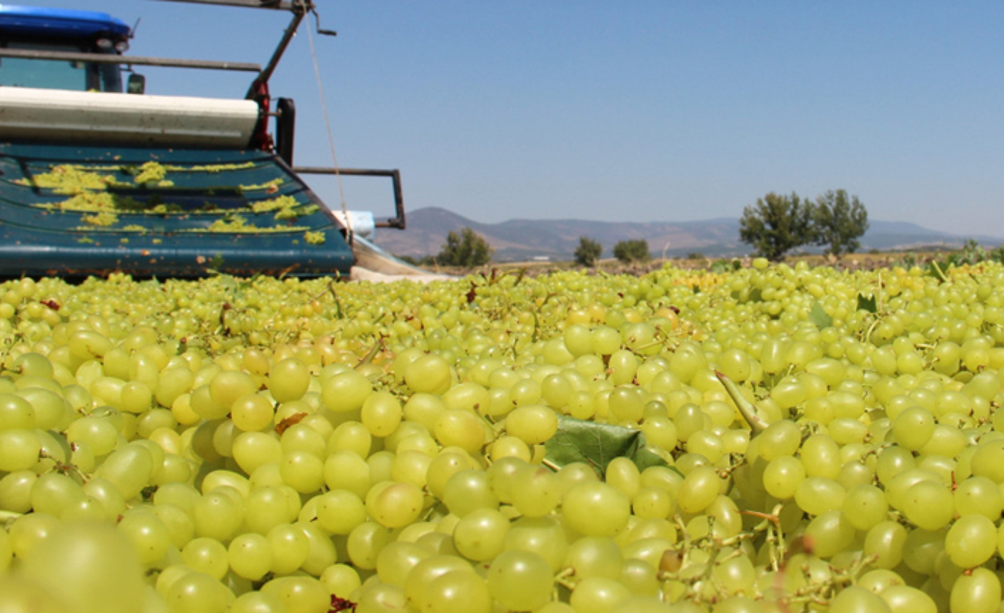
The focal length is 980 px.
Input: how wide would u say the grape stem near 743,404 is
Output: 0.4 centimetres
Input: Camera-to-grape stem near 743,404 range?
[a] 10.9 centimetres [b] 29.1 centimetres [c] 17.8 centimetres [d] 6.7 centimetres
Output: [b]
Input: From the camera, how far is the green leaf among grapes near 597,445?
[a] 6.3 centimetres [b] 59.4 centimetres [c] 28.1 centimetres [d] 13.3 centimetres
Output: [c]
